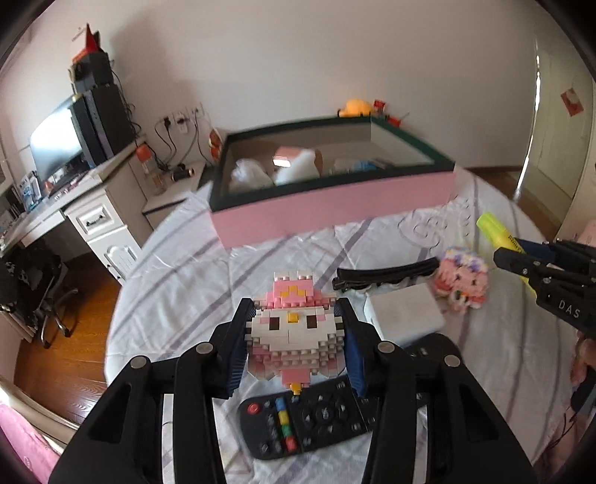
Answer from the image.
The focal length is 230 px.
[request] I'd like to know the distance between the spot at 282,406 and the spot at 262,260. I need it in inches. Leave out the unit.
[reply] 5.3
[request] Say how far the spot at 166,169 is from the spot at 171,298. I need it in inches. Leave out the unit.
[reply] 48.6
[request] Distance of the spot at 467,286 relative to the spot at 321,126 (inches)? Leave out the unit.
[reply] 14.2
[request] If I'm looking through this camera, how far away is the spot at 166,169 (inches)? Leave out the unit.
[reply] 44.9
